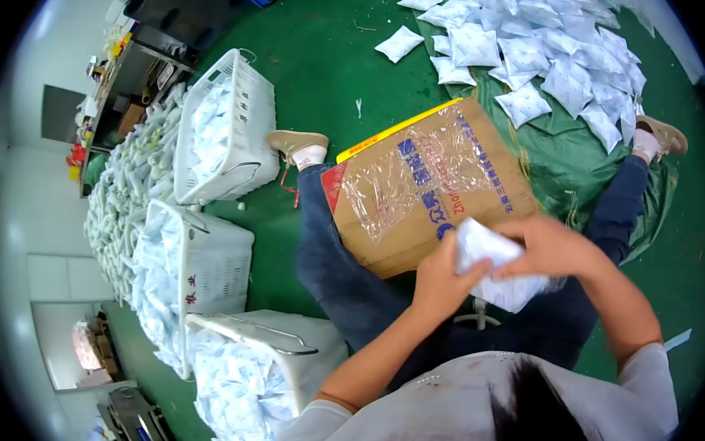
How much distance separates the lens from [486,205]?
452mm

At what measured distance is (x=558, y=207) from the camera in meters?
0.532

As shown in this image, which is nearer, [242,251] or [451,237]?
[451,237]

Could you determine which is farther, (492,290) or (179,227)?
(179,227)

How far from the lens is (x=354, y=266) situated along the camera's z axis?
518mm

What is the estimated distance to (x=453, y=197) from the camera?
484mm

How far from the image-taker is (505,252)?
274mm

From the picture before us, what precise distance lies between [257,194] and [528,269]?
1.028 metres

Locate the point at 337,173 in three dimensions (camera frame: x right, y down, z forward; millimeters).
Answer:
(-38, -116, 607)

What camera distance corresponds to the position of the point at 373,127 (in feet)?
2.624

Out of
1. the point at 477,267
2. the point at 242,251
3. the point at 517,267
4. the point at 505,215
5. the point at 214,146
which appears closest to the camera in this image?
the point at 517,267

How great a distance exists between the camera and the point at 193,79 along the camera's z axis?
163.2 centimetres

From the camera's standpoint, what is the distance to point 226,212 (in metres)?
1.119

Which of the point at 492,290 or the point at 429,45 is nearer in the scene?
the point at 492,290

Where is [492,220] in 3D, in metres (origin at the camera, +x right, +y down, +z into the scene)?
(0.279, 0.000, 0.443)

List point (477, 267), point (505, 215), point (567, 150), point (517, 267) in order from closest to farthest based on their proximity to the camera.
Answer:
point (517, 267) < point (477, 267) < point (505, 215) < point (567, 150)

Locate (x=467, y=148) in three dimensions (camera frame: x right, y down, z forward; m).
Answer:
(0.241, -0.153, 0.472)

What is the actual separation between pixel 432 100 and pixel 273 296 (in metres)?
0.904

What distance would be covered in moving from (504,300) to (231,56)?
3.908 feet

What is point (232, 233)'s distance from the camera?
88.3cm

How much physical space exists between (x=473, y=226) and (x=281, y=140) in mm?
742

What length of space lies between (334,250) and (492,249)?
349 mm

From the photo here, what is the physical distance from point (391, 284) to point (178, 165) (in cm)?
99.6
